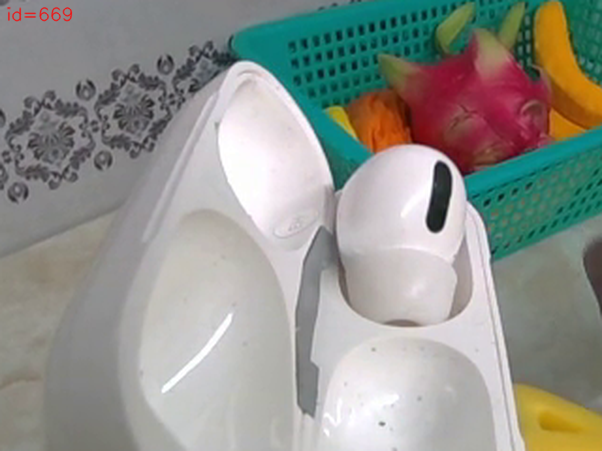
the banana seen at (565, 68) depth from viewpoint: 56.6 centimeters
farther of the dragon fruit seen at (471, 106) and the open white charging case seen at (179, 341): The dragon fruit
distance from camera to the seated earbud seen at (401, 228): 8.0 centimeters
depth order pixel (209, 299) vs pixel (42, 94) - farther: Pixel (42, 94)
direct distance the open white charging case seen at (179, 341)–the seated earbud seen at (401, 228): 3.0 centimeters
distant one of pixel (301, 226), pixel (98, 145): Pixel (98, 145)
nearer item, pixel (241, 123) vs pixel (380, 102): Pixel (241, 123)
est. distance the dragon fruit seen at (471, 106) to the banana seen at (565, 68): 12.9 centimeters
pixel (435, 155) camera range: 8.4 centimeters
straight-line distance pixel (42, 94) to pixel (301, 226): 45.3 centimeters
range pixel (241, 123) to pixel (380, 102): 48.5 centimeters
